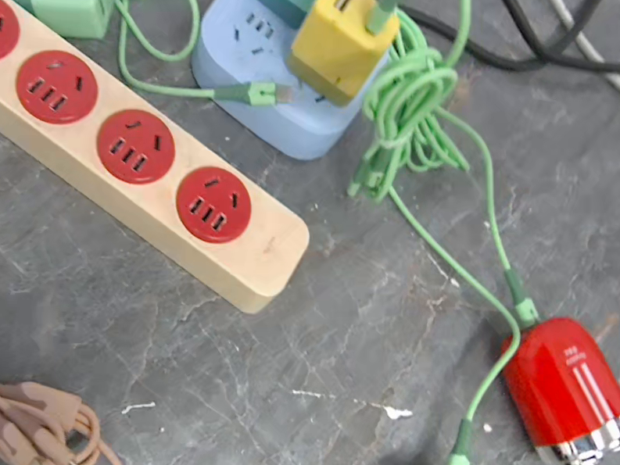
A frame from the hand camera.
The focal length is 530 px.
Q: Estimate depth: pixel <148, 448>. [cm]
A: The camera is 22.3cm from pixel <148, 448>.
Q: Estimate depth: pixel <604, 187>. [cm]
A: The camera is 40.9cm from pixel <604, 187>.
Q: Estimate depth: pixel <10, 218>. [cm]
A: The camera is 23.3cm from pixel <10, 218>.
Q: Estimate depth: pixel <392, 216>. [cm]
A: The camera is 32.6cm from pixel <392, 216>.
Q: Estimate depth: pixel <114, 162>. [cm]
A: The camera is 23.2cm from pixel <114, 162>.
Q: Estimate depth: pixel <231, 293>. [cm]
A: The camera is 25.6cm from pixel <231, 293>.
